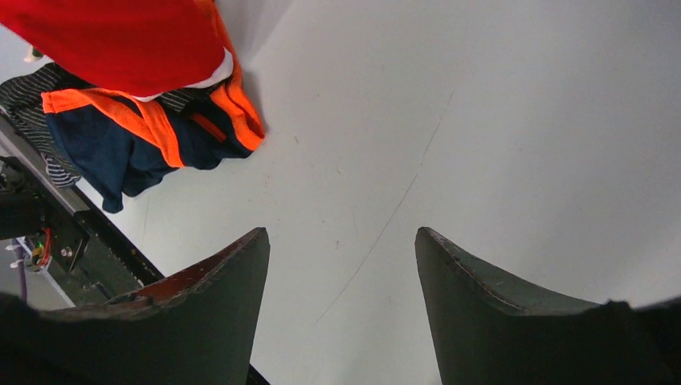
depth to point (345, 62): 31.8 cm.
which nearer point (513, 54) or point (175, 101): Point (513, 54).
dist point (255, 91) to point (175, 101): 7.8 cm.
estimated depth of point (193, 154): 34.6 cm.
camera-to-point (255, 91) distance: 35.6 cm.
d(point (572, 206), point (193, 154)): 34.0 cm.
